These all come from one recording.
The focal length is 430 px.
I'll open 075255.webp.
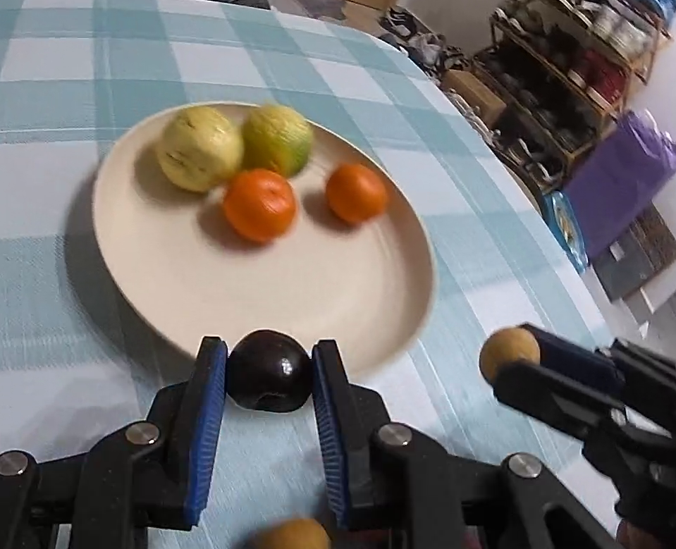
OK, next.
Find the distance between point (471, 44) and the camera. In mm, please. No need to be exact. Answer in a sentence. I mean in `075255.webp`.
Looking through the camera, point (471, 44) is about 2096 millimeters away.

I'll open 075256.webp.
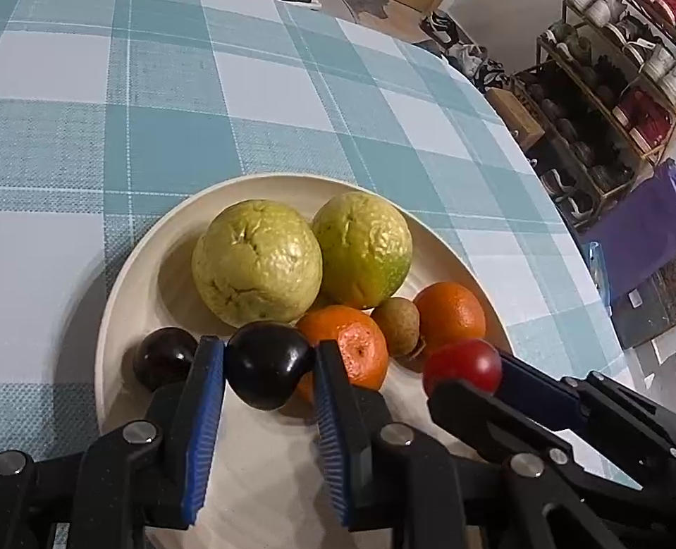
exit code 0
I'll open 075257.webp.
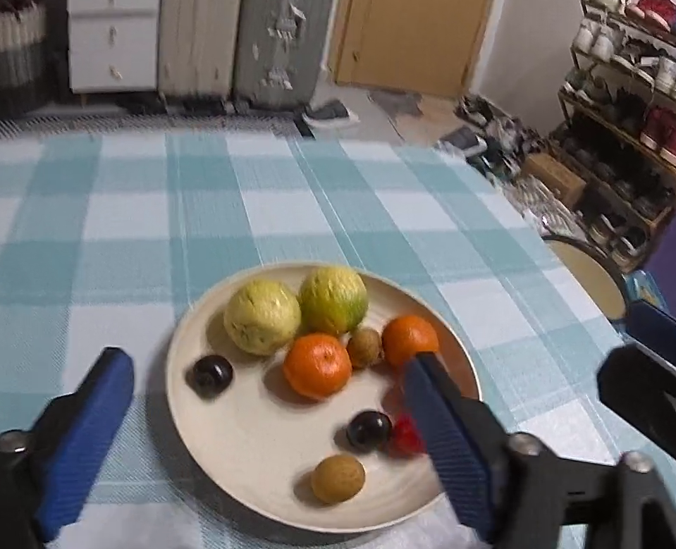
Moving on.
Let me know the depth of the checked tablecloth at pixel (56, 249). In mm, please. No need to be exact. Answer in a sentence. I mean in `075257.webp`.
From where the picture was taken, the checked tablecloth at pixel (56, 249) is about 319 millimeters away.

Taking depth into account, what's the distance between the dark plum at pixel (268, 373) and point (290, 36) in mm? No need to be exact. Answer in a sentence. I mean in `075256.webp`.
The Euclidean distance from the dark plum at pixel (268, 373) to point (290, 36) measures 334 millimeters.

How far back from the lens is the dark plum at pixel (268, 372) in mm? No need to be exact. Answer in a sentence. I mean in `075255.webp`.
From where the picture was taken, the dark plum at pixel (268, 372) is about 115 millimeters away.

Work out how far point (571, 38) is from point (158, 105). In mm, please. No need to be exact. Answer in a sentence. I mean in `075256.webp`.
As the crow flies, point (571, 38) to point (158, 105) is 1830 millimeters.

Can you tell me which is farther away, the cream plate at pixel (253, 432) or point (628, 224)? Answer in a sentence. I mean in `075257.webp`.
Measured from the camera, the farther of the cream plate at pixel (253, 432) and point (628, 224) is point (628, 224).

